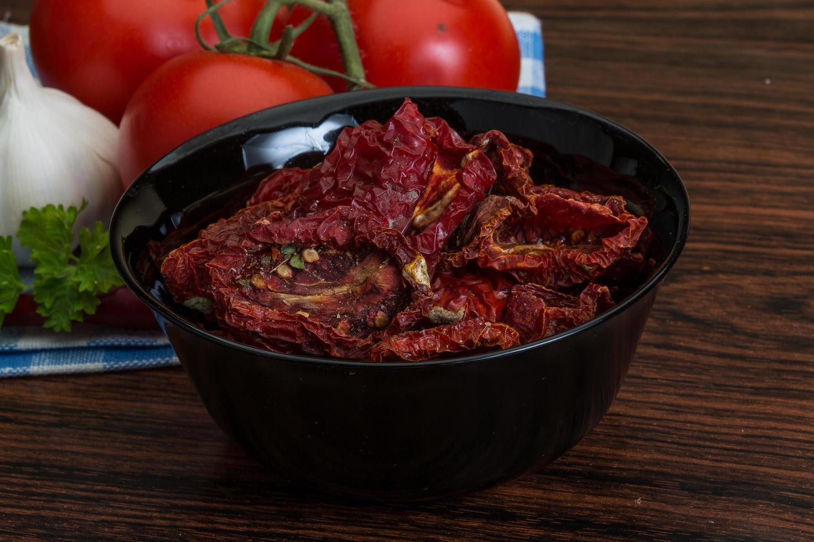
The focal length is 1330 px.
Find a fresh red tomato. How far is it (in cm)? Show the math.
Location: (204, 102)
Endpoints: (119, 134), (299, 67)
Size in pixels = sqrt((299 - 119)^2 + (134 - 67)^2) = 192 px
True size ≈ 5.7 cm
Distance from the camera = focal length * true size / size in pixels = 1330 * 5.7 / 192 = 39.5 cm
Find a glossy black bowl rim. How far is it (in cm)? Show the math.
Location: (399, 94)
Endpoints: (110, 232), (688, 204)
Size in pixels = sqrt((688 - 110)^2 + (232 - 204)^2) = 579 px
True size ≈ 14.8 cm
Distance from the camera = focal length * true size / size in pixels = 1330 * 14.8 / 579 = 34.0 cm
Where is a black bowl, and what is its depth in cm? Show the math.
Location: (391, 400)
Endpoints: (115, 258), (632, 355)
Size in pixels = sqrt((632 - 115)^2 + (355 - 258)^2) = 526 px
True size ≈ 11.3 cm
Distance from the camera = focal length * true size / size in pixels = 1330 * 11.3 / 526 = 28.6 cm
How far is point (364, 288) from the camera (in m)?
0.296
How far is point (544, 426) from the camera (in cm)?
28.6
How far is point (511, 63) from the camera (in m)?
0.446
